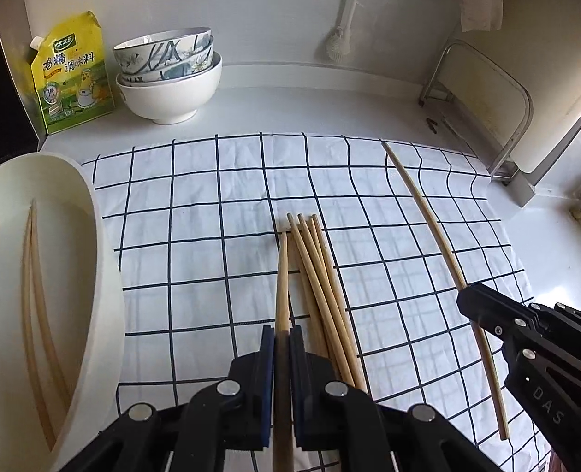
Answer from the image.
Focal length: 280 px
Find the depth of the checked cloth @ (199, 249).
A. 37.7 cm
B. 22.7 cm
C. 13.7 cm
B
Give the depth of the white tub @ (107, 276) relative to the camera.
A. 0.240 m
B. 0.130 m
B
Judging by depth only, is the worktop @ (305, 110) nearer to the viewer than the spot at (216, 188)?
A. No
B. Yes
A
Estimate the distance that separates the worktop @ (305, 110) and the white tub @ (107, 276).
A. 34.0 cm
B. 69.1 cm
A
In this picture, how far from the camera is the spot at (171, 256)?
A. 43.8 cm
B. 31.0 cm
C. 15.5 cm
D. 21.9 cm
D
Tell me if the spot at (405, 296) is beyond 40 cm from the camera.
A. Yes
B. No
B
